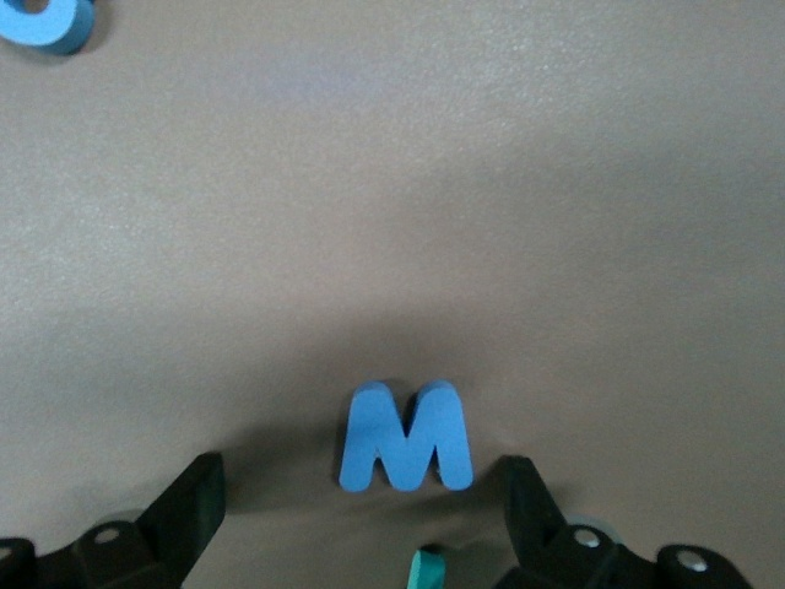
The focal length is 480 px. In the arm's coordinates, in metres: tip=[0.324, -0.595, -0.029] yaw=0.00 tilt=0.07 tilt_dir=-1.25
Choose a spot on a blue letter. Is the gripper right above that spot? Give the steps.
Blue letter: pixel (374, 432)
Where the gripper would land: (366, 479)
Gap right in the picture ≈ 0.004 m
Gap up in the picture ≈ 0.030 m
Picture right, in the arm's axes = (cos(yaw), sin(yaw)) = (cos(0.00), sin(0.00)) = (1.000, 0.000)
Picture up, in the arm's axes = (-sin(yaw), cos(yaw)) = (0.000, 1.000)
Move = gap right × picture right + gap up × picture up = 0.004 × (1.000, 0.000) + 0.030 × (0.000, 1.000) = (0.004, 0.030) m
Target = tip + move = (0.324, -0.595) + (0.004, 0.030) = (0.328, -0.565) m
Distance to move = √(0.004² + 0.030²) = 0.030 m
Lined up (within 0.02 m)? 0.030 ≥ 0.02, so no
